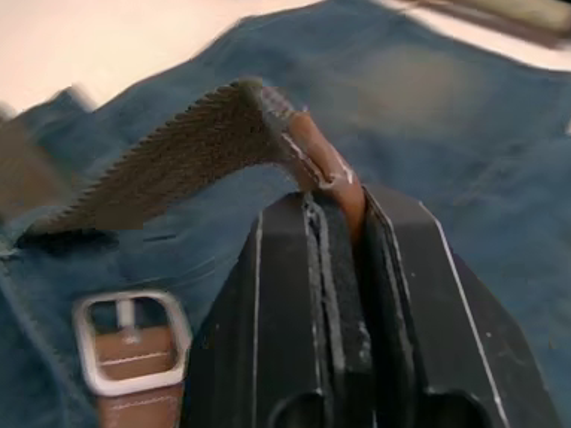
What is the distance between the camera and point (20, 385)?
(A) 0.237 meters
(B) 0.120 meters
(A)
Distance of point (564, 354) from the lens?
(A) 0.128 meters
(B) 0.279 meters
(B)
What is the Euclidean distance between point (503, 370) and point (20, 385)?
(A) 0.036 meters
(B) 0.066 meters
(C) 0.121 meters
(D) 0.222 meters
(D)
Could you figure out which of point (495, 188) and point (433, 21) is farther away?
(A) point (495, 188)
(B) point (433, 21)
(B)
